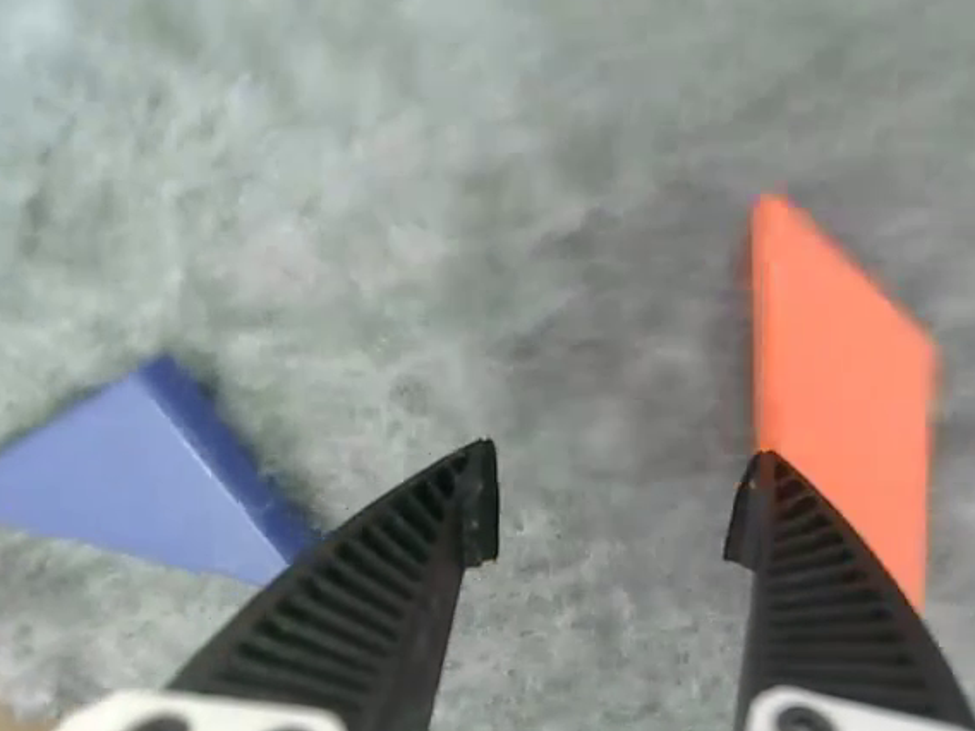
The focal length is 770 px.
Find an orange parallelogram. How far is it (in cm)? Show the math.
Position in the image: (840, 386)
Edge pixels: (752, 407), (934, 400)
Size in the image = √((934 − 752)² + (407 − 400)²) = 182 px
Actual size ≈ 3.0 cm
Depth = focal length × actual size ÷ size in the image = 770 × 3.0 ÷ 182 = 12.7 cm
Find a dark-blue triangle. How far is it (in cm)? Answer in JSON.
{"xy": [138, 476], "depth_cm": 12.2}
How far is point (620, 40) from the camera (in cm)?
11.3
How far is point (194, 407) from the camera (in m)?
0.123
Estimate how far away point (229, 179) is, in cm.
11.9
